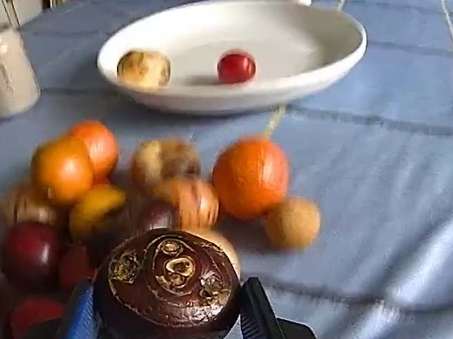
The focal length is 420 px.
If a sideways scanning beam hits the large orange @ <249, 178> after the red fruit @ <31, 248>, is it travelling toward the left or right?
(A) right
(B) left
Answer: (A)
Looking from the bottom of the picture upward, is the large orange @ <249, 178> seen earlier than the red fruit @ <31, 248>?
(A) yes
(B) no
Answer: (B)
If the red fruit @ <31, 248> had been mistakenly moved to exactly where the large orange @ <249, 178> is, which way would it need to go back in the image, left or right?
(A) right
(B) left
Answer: (B)
